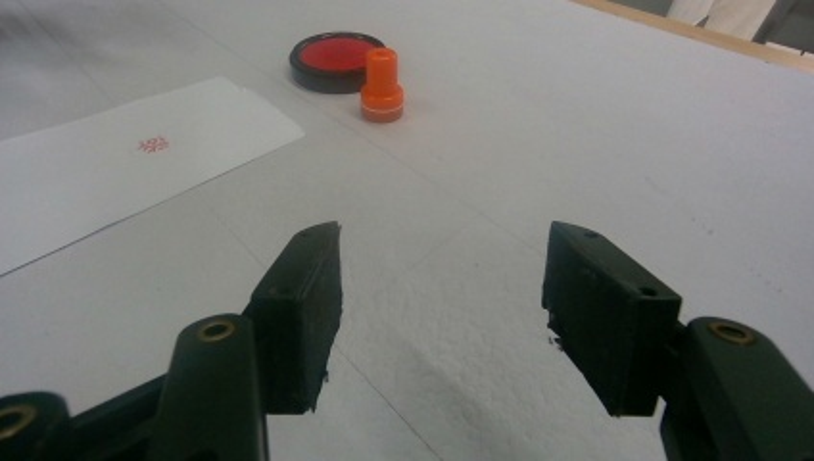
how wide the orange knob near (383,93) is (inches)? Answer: 0.7in.
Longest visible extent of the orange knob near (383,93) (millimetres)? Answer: 40mm.
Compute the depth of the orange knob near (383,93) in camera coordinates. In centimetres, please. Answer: 24.0cm.
